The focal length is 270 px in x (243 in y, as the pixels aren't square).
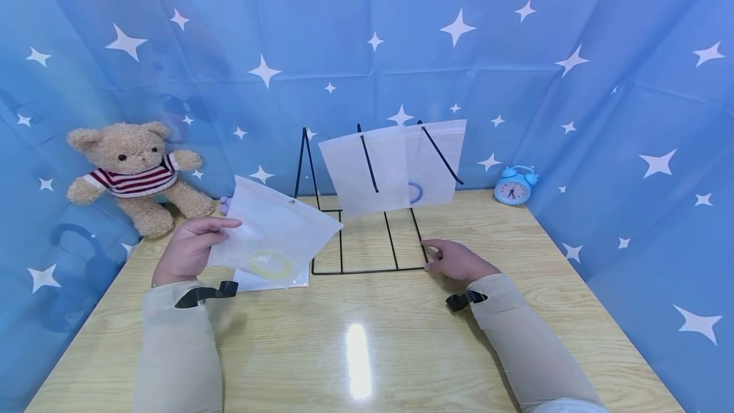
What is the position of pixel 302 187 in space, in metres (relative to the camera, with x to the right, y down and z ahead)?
(-0.148, -0.054, 0.707)

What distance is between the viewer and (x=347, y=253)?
2.054 feet

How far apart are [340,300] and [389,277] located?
0.383ft

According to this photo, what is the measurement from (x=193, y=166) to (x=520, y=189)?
2.740ft

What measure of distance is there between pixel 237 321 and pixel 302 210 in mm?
305

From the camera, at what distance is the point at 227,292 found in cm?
42.8

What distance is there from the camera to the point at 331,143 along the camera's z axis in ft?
1.61

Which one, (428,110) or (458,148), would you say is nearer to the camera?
(458,148)

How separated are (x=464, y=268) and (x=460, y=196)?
33.7 cm

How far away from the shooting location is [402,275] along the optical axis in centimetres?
58.2

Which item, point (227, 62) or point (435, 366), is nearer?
point (435, 366)

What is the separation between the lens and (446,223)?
702 millimetres

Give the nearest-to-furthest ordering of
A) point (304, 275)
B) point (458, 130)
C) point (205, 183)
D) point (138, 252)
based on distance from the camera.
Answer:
point (458, 130)
point (304, 275)
point (138, 252)
point (205, 183)

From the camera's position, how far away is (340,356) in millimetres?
461

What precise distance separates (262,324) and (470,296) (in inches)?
15.14

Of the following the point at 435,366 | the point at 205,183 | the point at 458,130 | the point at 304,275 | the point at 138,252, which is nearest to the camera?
the point at 435,366

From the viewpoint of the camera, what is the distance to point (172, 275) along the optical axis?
1.290 ft

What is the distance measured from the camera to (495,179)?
766 mm

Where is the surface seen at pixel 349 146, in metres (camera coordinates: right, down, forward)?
(-0.018, -0.122, 0.496)

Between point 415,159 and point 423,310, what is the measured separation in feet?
1.09

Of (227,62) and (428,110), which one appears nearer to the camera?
(227,62)

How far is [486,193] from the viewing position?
2.594 feet

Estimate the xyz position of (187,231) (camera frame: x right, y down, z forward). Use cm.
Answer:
(-26.4, 4.2, 41.6)
